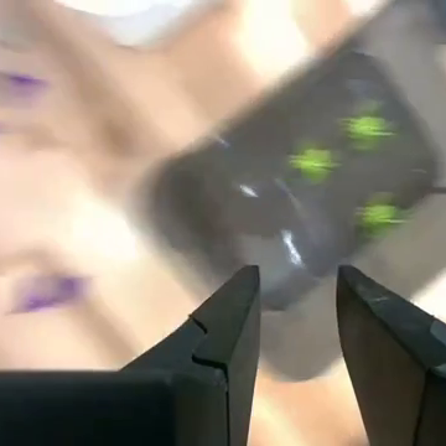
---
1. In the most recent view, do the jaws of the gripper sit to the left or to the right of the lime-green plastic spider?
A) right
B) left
B) left
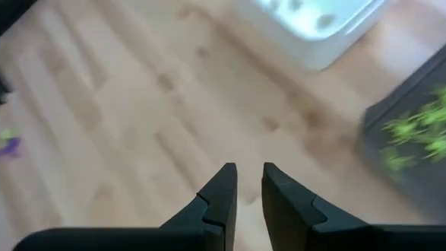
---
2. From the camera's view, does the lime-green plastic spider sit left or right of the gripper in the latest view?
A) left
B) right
B) right
